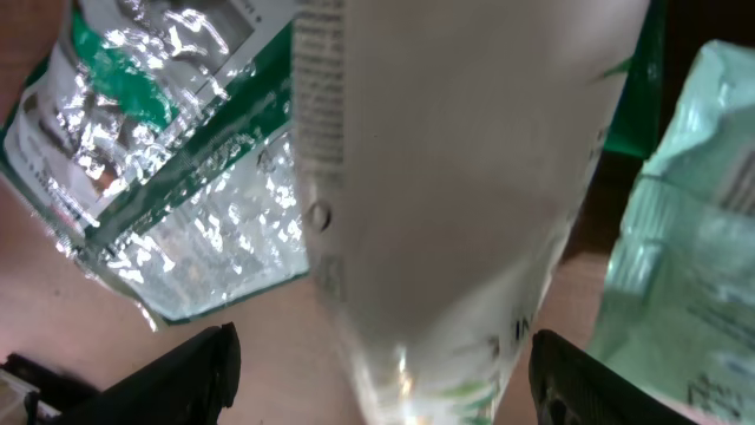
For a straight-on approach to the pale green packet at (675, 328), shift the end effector 3 inches right and 0 inches up.
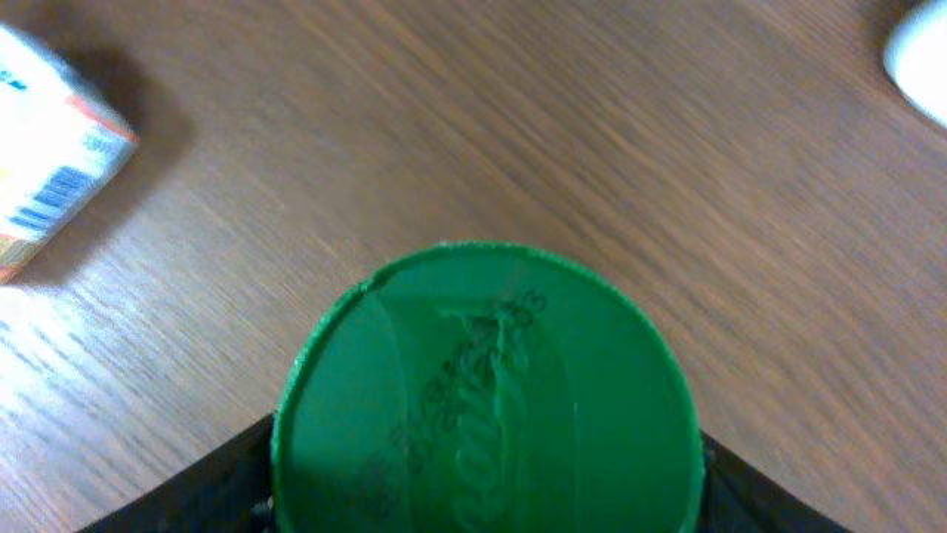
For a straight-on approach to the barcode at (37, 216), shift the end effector 6 inches left and 1 inch up.
